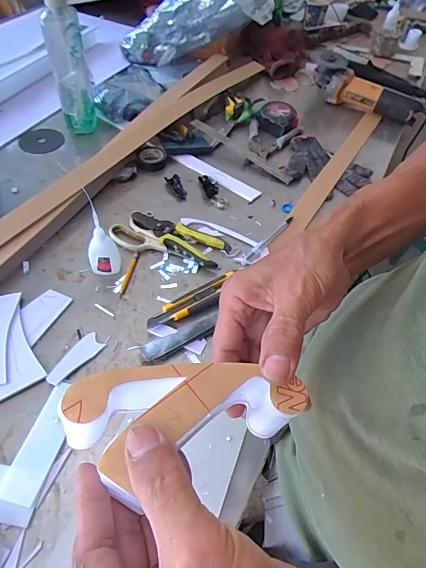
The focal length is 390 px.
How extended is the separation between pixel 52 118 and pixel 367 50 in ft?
3.092

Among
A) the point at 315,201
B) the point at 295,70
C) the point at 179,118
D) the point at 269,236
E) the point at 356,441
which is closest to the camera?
the point at 356,441

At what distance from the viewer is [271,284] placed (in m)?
0.268

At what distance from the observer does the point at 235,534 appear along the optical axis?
158mm

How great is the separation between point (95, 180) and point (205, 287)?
11.99 inches

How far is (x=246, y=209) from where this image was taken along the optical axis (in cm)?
70.6

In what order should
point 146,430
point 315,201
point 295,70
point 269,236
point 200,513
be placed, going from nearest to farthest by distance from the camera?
point 200,513 < point 146,430 < point 269,236 < point 315,201 < point 295,70

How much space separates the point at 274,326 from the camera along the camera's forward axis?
0.239m

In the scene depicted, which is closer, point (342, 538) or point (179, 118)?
point (342, 538)

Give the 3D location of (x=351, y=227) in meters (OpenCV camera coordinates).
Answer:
(0.104, -0.043, 0.291)

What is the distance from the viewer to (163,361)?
501 mm

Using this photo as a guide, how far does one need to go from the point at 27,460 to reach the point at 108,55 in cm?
102.0

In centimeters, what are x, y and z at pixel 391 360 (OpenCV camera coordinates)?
(11.6, 5.0, 25.1)

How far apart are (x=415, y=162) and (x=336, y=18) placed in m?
1.173

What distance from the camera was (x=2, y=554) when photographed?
0.366 meters

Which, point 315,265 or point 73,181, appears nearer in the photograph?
point 315,265

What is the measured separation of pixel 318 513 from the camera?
0.301 meters

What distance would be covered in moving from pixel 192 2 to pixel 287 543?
1.082m

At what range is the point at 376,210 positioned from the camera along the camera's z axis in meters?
0.311

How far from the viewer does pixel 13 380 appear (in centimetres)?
46.7

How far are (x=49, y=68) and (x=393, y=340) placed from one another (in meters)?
0.937

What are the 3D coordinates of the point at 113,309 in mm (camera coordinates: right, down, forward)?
(-141, 37, 549)

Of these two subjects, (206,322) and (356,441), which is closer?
(356,441)
